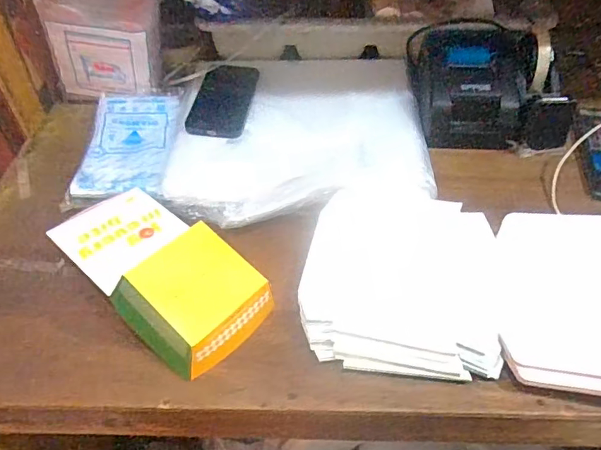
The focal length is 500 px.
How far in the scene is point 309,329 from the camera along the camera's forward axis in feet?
1.447

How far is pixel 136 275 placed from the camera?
0.425 m

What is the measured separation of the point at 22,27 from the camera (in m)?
0.611

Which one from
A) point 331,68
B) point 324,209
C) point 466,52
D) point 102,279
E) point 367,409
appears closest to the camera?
point 367,409

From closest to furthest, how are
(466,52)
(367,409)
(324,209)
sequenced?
(367,409) → (324,209) → (466,52)

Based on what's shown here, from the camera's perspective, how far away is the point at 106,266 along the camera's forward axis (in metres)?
0.478

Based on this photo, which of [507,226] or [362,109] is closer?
[507,226]

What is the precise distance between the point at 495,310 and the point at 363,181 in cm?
19.9

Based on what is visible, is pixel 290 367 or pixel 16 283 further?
pixel 16 283

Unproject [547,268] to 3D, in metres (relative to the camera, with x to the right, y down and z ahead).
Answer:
(0.237, 0.042, 0.481)

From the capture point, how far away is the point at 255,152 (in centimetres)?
60.3

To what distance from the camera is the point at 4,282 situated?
500mm

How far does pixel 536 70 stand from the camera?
0.622m

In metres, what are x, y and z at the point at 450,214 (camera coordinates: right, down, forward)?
(0.158, -0.011, 0.526)

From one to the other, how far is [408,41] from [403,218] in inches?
11.42

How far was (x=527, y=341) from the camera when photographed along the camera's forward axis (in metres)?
0.428

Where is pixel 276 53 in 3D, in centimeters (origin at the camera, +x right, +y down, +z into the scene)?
(-3.4, -23.8, 69.3)

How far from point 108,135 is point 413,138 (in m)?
0.373

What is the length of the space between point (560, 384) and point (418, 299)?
0.131 metres

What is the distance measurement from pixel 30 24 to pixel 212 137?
26.8 cm

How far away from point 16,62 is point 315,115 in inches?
14.51

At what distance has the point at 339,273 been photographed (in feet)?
1.583
